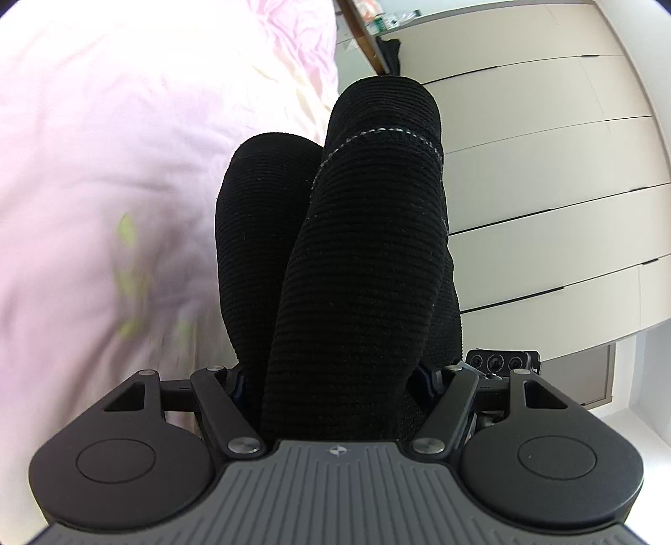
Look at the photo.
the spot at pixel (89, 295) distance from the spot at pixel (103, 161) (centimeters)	8.5
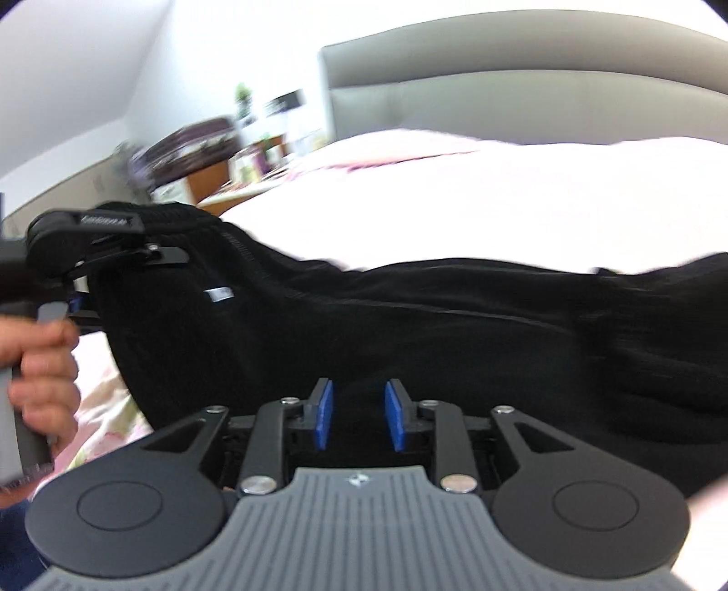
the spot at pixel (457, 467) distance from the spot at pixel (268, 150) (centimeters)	176.0
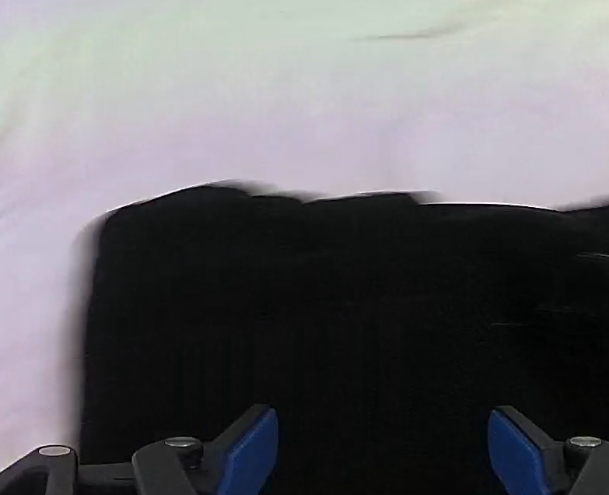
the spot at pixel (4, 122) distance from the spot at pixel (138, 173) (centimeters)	13.4
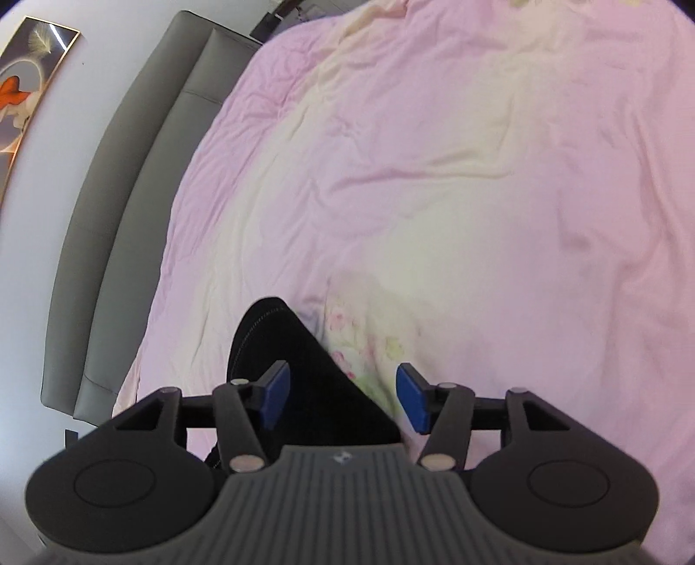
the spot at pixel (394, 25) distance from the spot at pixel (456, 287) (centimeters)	44.8
